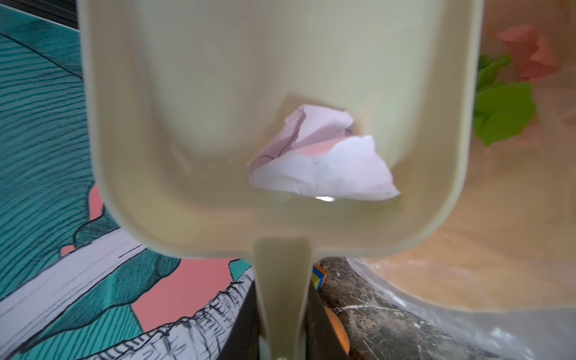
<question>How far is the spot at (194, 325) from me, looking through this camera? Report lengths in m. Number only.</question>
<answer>0.317</answer>
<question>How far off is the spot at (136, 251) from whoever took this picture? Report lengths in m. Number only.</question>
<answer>0.289</answer>
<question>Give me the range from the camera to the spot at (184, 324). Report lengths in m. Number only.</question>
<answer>0.308</answer>
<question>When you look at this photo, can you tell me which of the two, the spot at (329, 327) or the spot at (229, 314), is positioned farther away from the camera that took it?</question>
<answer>spot at (229, 314)</answer>
